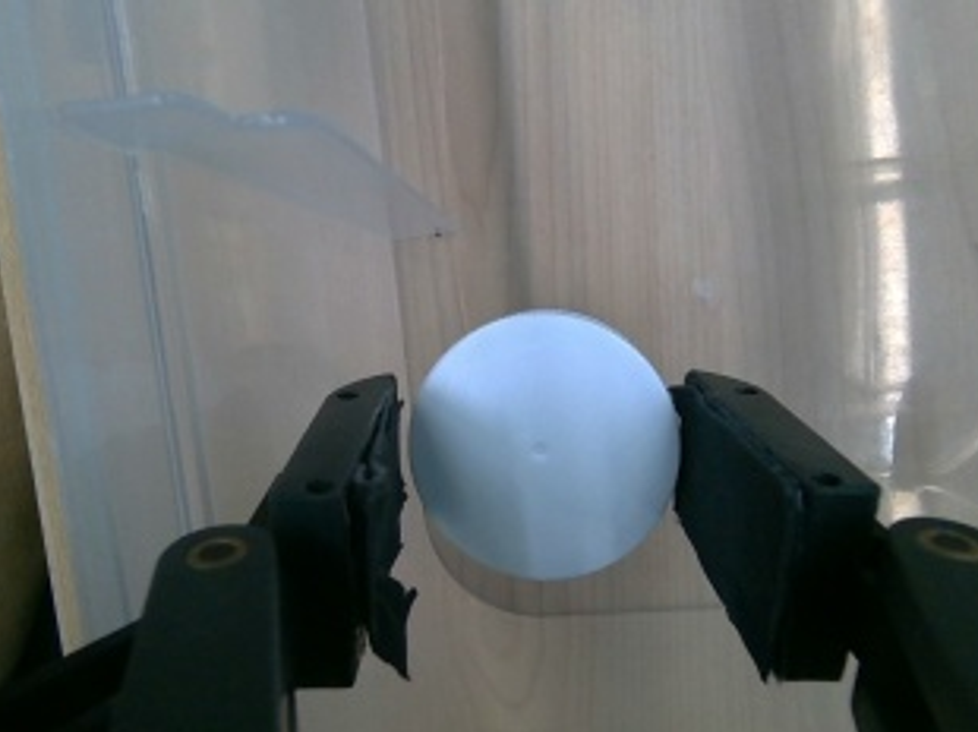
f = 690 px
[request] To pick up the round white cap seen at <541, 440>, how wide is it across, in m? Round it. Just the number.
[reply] 0.03
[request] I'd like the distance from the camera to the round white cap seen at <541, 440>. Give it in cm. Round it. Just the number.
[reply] 8
